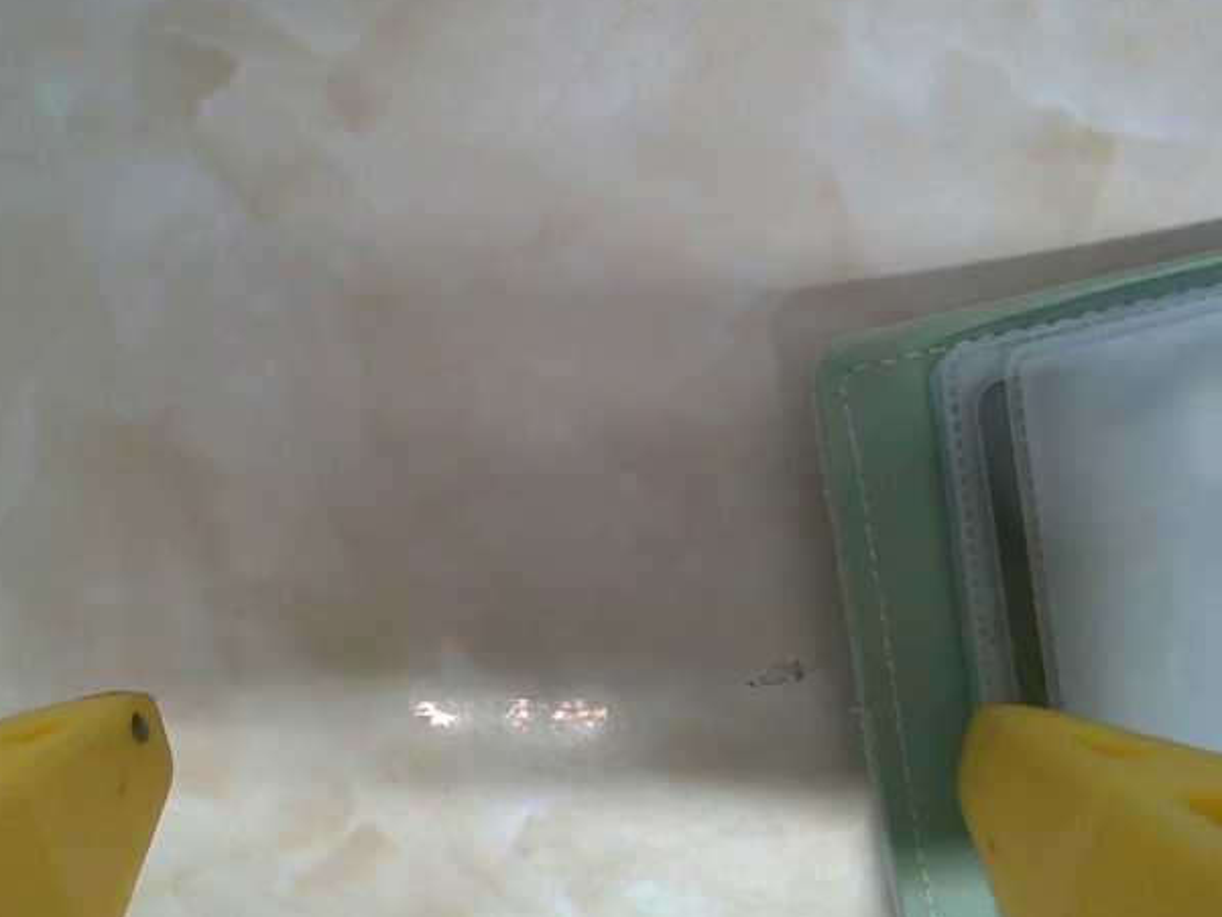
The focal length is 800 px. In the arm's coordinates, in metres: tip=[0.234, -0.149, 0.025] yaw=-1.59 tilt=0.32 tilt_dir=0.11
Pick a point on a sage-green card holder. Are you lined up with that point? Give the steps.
Sage-green card holder: pixel (948, 643)
Spot straight below the gripper: (569, 681)
Error right in the image ≈ 0.046 m
Error up in the image ≈ 0.011 m
Image right, in the arm's axes = (cos(yaw), sin(yaw)) = (cos(-1.59), sin(-1.59)) = (-0.019, -1.000)
Image up, in the arm's axes = (-sin(yaw), cos(yaw)) = (1.000, -0.019)
Move = error right · image right + error up · image up = 0.046 · (-0.019, -1.000) + 0.011 · (1.000, -0.019) = (0.010, -0.046) m
Goal = tip + move = (0.234, -0.149) + (0.010, -0.046) = (0.244, -0.195) m
Distance to move = √(0.010² + (-0.046)²) = 0.047 m
Lined up (within 0.02 m)? 0.047 ≥ 0.02, so no
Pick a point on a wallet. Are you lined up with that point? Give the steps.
Wallet: pixel (1021, 450)
Spot straight below the gripper: (569, 681)
Error right in the image ≈ 0.050 m
Error up in the image ≈ 0.035 m
Image right, in the arm's axes = (cos(yaw), sin(yaw)) = (cos(-1.59), sin(-1.59)) = (-0.019, -1.000)
Image up, in the arm's axes = (-sin(yaw), cos(yaw)) = (1.000, -0.019)
Move = error right · image right + error up · image up = 0.050 · (-0.019, -1.000) + 0.035 · (1.000, -0.019) = (0.034, -0.051) m
Goal = tip + move = (0.234, -0.149) + (0.034, -0.051) = (0.268, -0.200) m
Distance to move = √(0.034² + (-0.051)²) = 0.061 m
Lined up (within 0.02 m)? 0.061 ≥ 0.02, so no
